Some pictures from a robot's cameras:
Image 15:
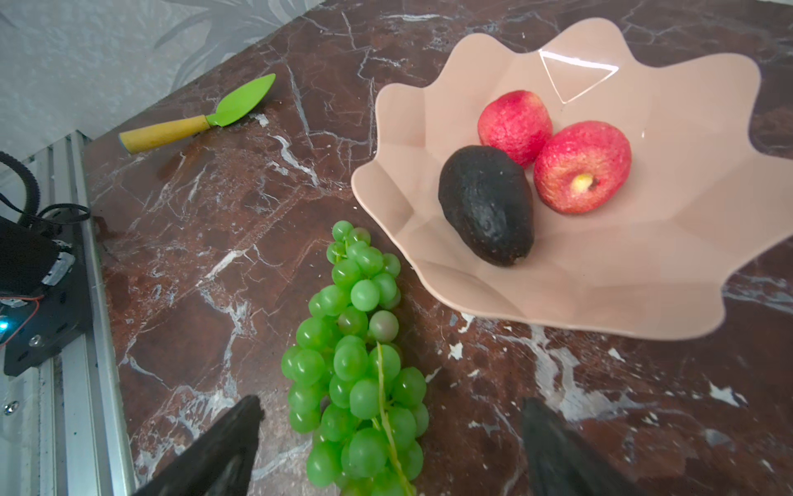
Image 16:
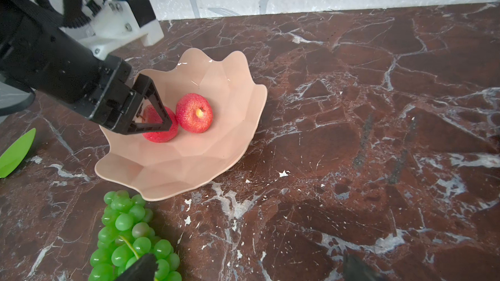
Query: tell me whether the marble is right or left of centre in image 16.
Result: right
